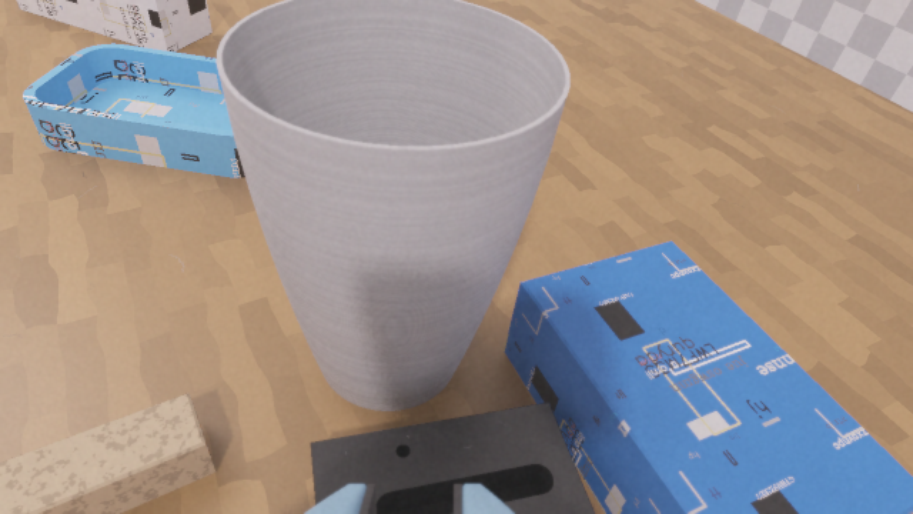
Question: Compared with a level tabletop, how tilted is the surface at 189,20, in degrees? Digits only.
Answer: 90

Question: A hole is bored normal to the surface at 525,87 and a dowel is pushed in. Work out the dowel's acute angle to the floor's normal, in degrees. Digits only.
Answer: 86

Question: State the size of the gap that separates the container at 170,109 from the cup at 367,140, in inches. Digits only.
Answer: 3.7

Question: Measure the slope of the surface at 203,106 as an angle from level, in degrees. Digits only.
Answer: 0

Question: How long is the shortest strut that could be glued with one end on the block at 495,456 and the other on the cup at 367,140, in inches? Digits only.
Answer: 0.5

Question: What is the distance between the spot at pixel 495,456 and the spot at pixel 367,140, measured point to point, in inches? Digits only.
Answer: 4.2

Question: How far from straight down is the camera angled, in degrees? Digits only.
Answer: 47

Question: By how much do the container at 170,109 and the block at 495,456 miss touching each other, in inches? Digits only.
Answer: 6.3

